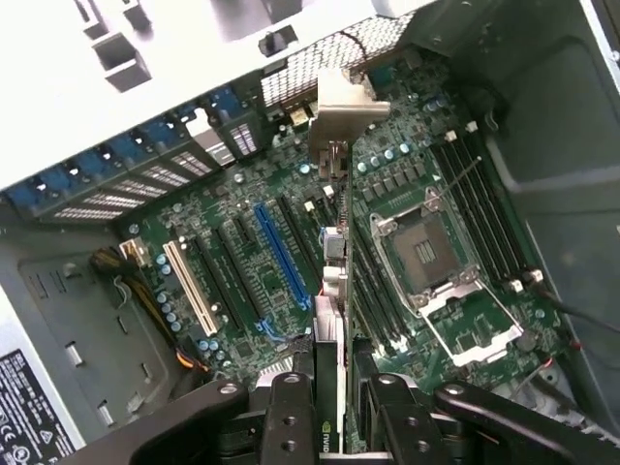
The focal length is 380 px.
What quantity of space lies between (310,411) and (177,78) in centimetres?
16.1

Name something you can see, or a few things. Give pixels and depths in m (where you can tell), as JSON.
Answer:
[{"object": "CPU socket", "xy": [426, 251], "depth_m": 0.340}, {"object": "gpu", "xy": [330, 290]}, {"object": "green motherboard", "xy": [242, 194], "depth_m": 0.331}]

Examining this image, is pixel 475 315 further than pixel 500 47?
Yes

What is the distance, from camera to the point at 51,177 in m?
0.206

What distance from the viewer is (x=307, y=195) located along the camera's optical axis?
1.077 ft

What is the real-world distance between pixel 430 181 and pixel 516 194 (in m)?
0.077

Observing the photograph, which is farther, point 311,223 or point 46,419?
point 311,223

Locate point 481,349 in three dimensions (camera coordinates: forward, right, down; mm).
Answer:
(297, 136, 88)

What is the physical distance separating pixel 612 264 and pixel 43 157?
354mm

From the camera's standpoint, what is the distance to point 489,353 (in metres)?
0.292

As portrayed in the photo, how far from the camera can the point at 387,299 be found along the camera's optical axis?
1.100 ft

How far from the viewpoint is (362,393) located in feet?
0.379

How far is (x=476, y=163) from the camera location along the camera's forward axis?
337mm

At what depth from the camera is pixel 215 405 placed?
0.305 feet

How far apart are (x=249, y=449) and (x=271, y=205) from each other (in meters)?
0.249

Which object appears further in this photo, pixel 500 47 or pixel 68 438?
pixel 500 47

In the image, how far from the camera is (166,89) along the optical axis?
0.181 m

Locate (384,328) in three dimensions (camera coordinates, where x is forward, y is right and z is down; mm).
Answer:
(338, 67, 81)
